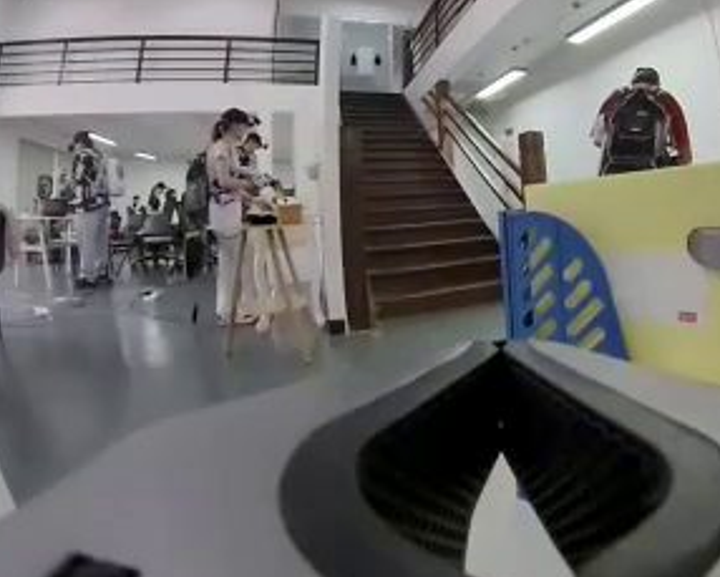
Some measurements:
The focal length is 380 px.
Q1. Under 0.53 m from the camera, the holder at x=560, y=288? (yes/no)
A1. yes

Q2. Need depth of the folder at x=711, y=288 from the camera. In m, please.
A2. The folder at x=711, y=288 sits about 0.19 m away.

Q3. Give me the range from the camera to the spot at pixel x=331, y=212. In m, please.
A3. Somewhere near 2.43 m.

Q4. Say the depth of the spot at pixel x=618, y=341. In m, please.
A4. Approximately 0.26 m.

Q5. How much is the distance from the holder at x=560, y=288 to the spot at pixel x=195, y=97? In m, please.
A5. Roughly 6.95 m.

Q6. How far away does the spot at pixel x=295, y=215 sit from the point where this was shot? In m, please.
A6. 2.06 m from the camera.

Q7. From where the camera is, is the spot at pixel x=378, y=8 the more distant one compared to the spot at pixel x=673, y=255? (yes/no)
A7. yes

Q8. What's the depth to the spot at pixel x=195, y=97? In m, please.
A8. The depth is 5.86 m.

